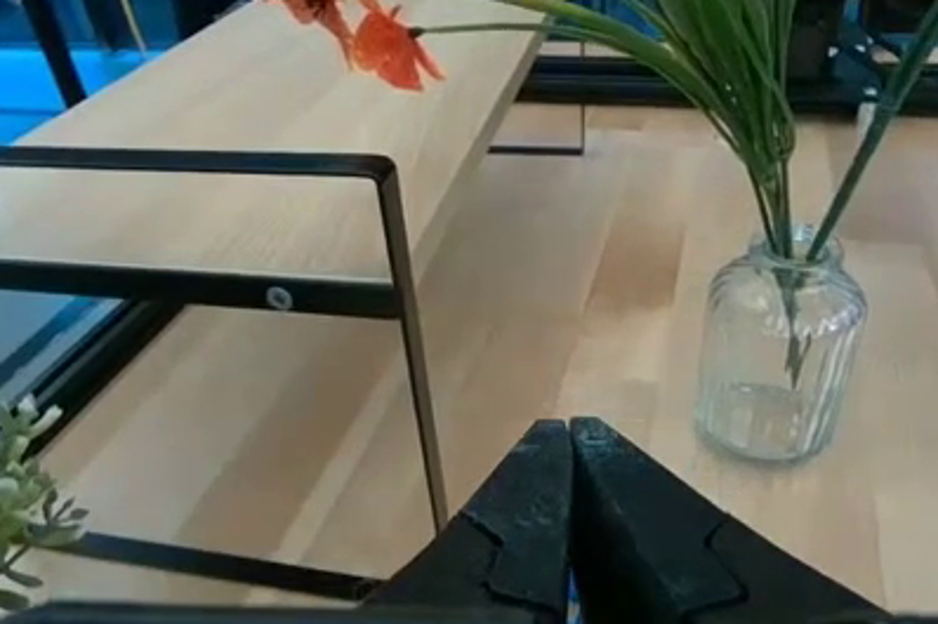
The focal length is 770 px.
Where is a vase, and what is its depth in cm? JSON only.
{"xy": [788, 307], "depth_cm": 29.8}
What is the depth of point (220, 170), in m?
0.201
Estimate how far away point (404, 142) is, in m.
0.291
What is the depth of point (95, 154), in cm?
21.3
